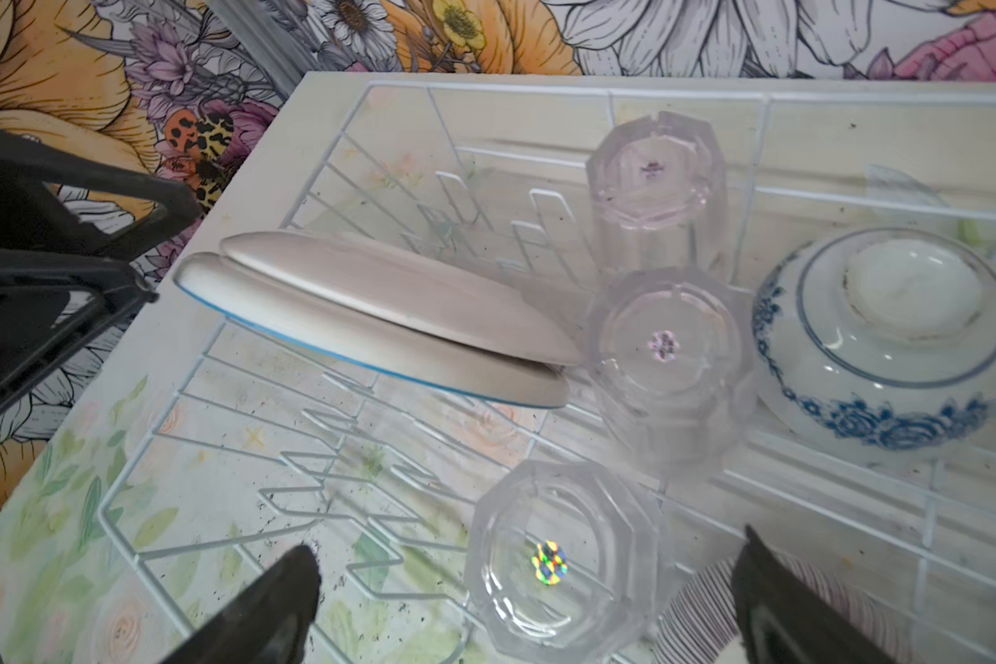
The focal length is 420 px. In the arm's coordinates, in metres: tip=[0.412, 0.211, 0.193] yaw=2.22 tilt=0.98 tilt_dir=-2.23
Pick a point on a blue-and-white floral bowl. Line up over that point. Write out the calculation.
Blue-and-white floral bowl: pixel (889, 327)
Spot straight below the gripper: (631, 558)
Gap right in the picture ≈ 0.126 m
Gap up in the picture ≈ 0.080 m
Picture right, in the arm's axes = (cos(yaw), sin(yaw)) = (cos(2.22), sin(2.22)) = (-0.605, 0.797)
Picture up, in the arm's axes = (-sin(yaw), cos(yaw)) = (-0.797, -0.605)
Move = gap right · picture right + gap up · picture up = 0.126 · (-0.605, 0.797) + 0.080 · (-0.797, -0.605) = (-0.140, 0.052) m
New position = tip + move = (0.412, 0.211) + (-0.140, 0.052) = (0.272, 0.263) m
Distance to move = √((-0.140)² + 0.052²) = 0.149 m
Already lined up (within 0.02 m)? 0.149 ≥ 0.02, so no
